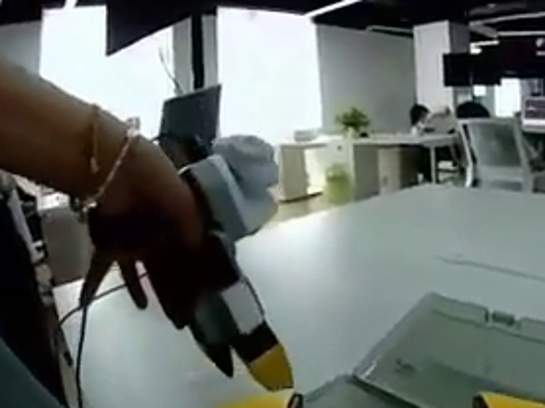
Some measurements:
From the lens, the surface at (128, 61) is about 156.4 inches away.
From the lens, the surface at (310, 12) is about 194.1 inches away.
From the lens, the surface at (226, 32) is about 184.5 inches away.
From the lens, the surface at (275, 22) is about 195.6 inches away.
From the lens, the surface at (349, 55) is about 213.5 inches away.
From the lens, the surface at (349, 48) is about 213.1 inches away.
